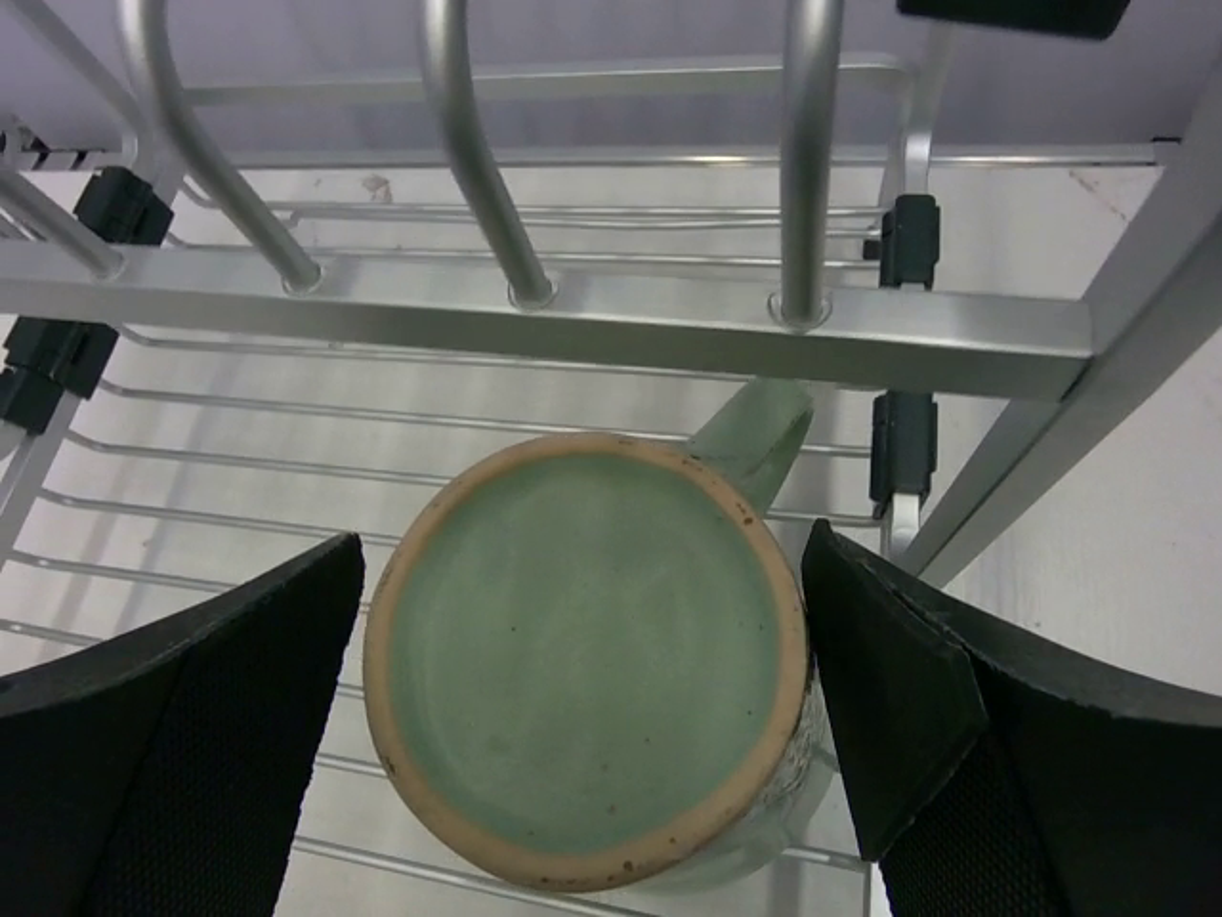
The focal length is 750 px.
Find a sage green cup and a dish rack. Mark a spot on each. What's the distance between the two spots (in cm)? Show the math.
Sage green cup: pixel (596, 702), depth ≈ 11.3 cm
Dish rack: pixel (319, 390), depth ≈ 33.8 cm
Difference in the image plane ≈ 15.1 cm
Depth difference = 33.8 - 11.3 = 22.5 cm
Distance = √(difference in the image plane² + depth difference²) = √(15.1² + 22.5²) = 27.1 cm
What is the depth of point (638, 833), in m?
0.106
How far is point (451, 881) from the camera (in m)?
0.247
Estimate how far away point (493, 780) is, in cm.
11.2
